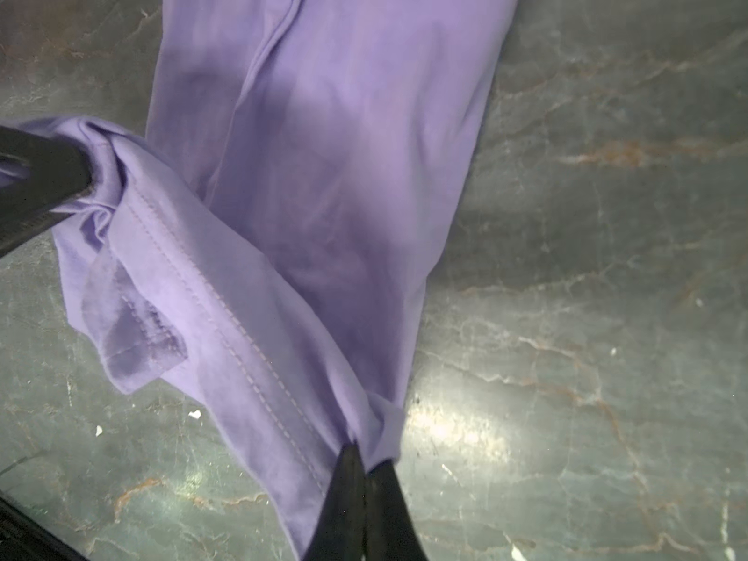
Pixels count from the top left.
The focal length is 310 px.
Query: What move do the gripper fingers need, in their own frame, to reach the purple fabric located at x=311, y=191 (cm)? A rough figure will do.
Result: left by 3; up by 5; forward by 10
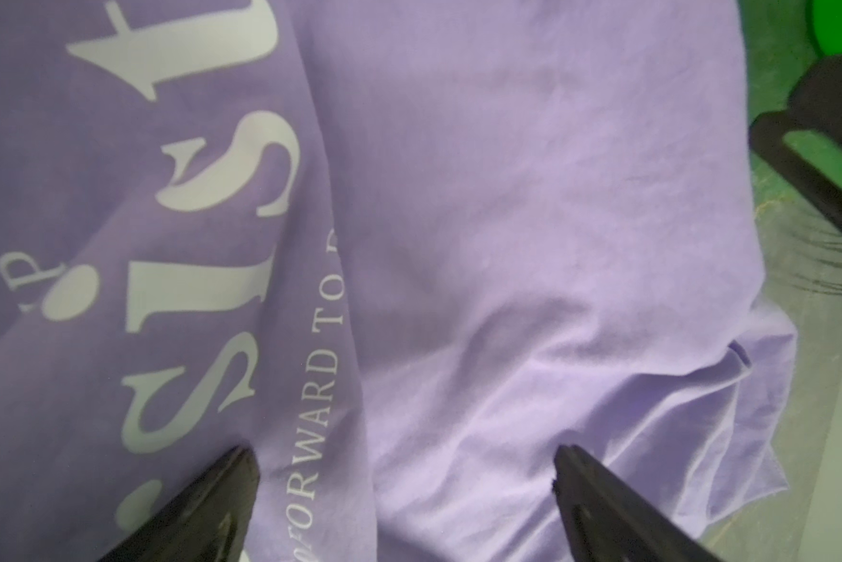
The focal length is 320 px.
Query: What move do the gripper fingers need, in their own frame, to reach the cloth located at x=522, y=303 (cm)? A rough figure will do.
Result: right by 5; up by 2; forward by 4
